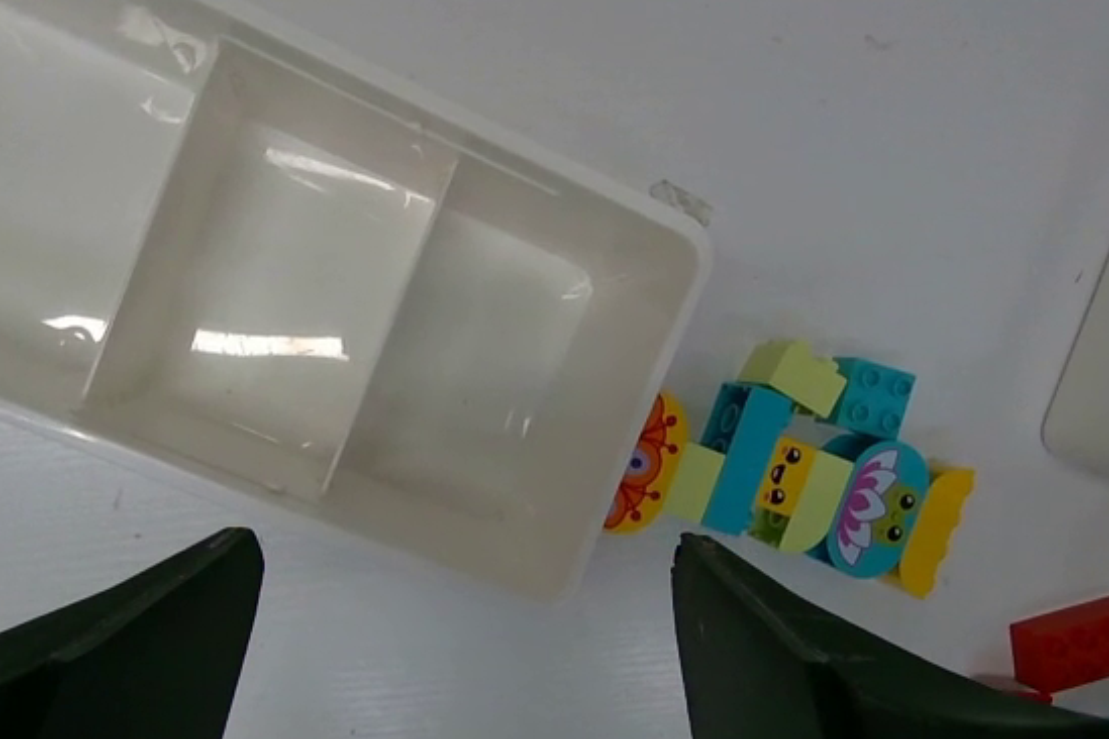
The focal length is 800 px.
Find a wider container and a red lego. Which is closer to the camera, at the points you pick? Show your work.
Wider container: at (275, 352), depth ≈ 33.4 cm
Red lego: at (1071, 647), depth ≈ 38.4 cm
Depths: 33.4 < 38.4
Answer: wider container
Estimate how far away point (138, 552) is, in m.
0.339
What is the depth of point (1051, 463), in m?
0.391
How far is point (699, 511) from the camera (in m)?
0.338
